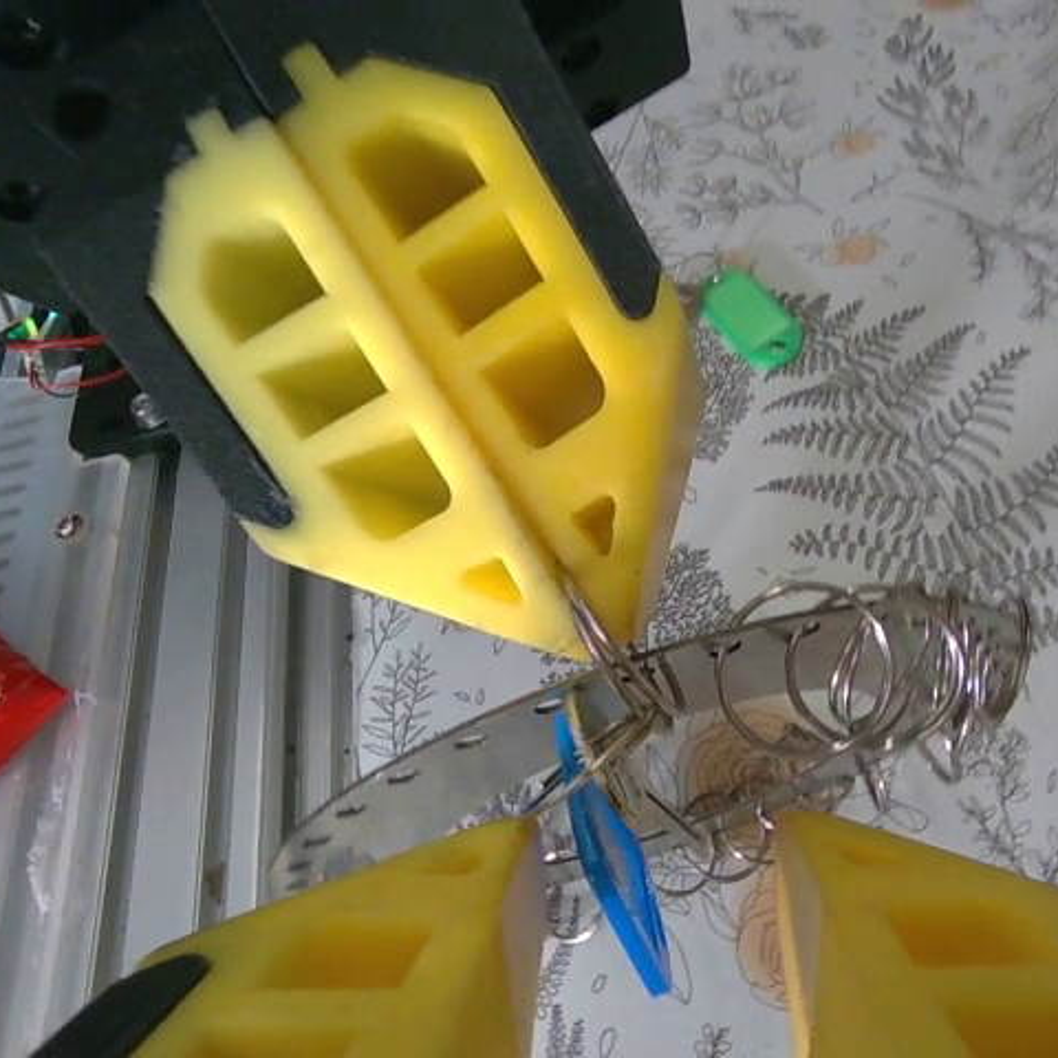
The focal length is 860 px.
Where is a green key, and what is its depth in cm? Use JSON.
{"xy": [754, 320], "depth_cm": 30.0}
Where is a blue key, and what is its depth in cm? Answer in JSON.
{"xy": [611, 871], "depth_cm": 10.0}
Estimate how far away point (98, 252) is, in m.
0.09
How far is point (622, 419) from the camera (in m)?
0.09
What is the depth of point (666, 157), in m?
0.35
